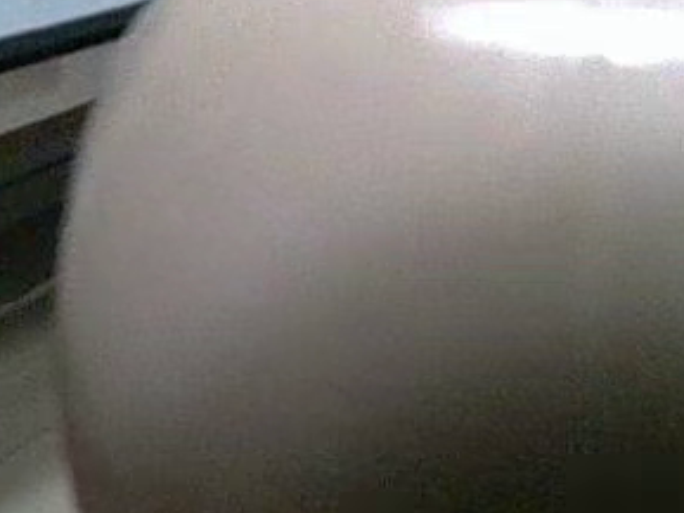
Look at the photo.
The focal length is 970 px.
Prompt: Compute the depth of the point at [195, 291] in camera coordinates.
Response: 0.063 m

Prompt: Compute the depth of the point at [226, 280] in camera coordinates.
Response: 0.062 m

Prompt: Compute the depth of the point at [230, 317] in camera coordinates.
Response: 0.062 m

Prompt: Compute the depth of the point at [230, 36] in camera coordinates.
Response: 0.067 m

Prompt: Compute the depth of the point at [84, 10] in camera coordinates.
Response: 0.737 m

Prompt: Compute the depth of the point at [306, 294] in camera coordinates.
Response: 0.059 m

